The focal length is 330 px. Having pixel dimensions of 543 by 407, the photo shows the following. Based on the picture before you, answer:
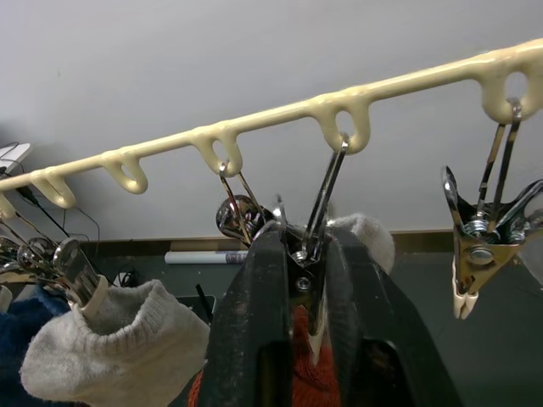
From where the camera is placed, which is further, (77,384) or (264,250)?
(77,384)

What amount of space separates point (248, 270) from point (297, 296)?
0.089 feet

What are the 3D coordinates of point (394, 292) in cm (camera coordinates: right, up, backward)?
(2.6, -1.9, -7.0)

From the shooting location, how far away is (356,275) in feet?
0.24

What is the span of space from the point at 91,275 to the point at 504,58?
0.19 meters

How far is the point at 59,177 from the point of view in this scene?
0.14 metres

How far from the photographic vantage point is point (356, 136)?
0.10m

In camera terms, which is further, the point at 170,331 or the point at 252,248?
the point at 170,331

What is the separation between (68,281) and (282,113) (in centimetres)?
13.0

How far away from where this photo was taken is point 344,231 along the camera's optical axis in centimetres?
9.1

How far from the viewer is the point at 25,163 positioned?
42.66 inches

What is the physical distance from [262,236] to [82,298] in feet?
0.41

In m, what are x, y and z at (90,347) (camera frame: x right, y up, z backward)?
(-0.088, -0.070, -0.161)

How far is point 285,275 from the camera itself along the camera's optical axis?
0.07 m

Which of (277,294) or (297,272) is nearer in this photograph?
(277,294)

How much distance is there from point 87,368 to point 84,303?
0.105 feet

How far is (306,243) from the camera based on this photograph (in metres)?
0.10

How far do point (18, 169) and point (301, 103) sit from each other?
1017 millimetres

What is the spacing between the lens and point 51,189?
5.93 inches

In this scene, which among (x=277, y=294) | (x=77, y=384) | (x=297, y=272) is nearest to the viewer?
(x=277, y=294)

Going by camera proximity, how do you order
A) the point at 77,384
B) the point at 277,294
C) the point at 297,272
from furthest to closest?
the point at 77,384, the point at 297,272, the point at 277,294

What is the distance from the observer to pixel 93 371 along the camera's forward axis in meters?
0.17

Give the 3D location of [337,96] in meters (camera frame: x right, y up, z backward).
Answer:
(0.020, 0.032, -0.098)
